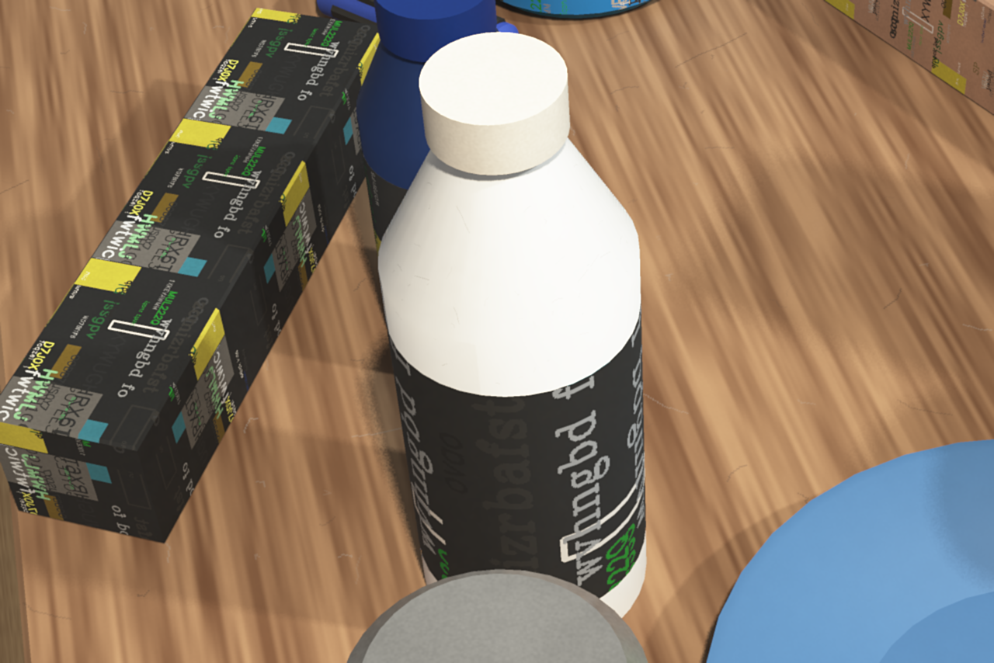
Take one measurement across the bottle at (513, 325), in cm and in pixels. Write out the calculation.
True size ~ 5.6 cm
Edges: (386, 329), (640, 323)
Size in the image = sqrt((640 - 386)**2 + (329 - 323)**2) = 254 px
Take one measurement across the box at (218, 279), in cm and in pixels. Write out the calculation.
True size ~ 5.7 cm
Edges: (114, 222), (287, 317)
Size in the image = sqrt((287 - 114)**2 + (317 - 222)**2) = 197 px
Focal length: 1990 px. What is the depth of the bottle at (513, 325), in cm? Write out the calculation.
Distance = focal length * true size / size in the image = 1990 * 5.6 / 254 = 43.9 cm
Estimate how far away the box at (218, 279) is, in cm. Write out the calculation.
Distance = focal length * true size / size in the image = 1990 * 5.7 / 197 = 57.6 cm
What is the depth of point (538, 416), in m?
0.433
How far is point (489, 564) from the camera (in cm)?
47.2
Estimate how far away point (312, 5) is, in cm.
69.2
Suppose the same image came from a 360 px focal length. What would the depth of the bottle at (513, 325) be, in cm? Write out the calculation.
Distance = focal length * true size / size in the image = 360 * 5.6 / 254 = 7.9 cm
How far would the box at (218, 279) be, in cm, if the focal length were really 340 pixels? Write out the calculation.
Distance = focal length * true size / size in the image = 340 * 5.7 / 197 = 9.8 cm
